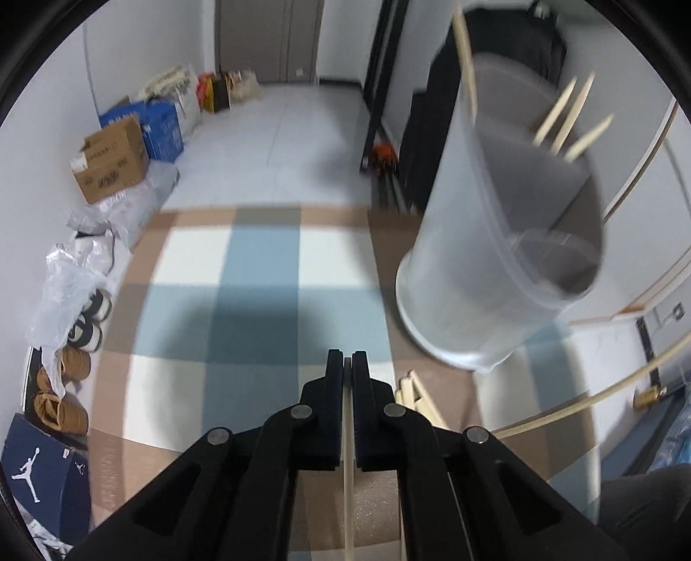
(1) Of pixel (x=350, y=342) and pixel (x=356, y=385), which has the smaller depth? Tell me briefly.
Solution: For pixel (x=350, y=342) versus pixel (x=356, y=385), closer to the camera is pixel (x=356, y=385).
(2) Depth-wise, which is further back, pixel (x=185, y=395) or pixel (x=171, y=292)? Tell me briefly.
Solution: Out of pixel (x=185, y=395) and pixel (x=171, y=292), the one further from the camera is pixel (x=171, y=292).
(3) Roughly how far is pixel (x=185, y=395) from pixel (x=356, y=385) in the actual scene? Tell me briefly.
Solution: Pixel (x=356, y=385) lies at a distance from pixel (x=185, y=395) of about 13.7 centimeters.
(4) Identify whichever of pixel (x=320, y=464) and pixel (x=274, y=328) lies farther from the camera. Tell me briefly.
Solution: As for pixel (x=320, y=464) and pixel (x=274, y=328), the farther away is pixel (x=274, y=328).
